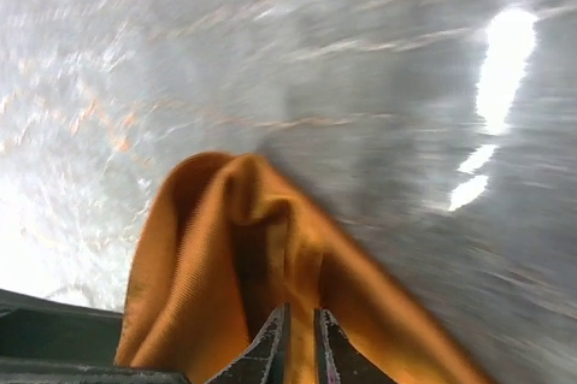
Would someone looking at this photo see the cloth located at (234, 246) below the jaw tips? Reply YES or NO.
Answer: NO.
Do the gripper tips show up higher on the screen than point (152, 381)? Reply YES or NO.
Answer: YES.
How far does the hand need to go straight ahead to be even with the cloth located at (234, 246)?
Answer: 2.3 cm.
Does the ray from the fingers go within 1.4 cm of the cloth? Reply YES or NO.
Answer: NO.
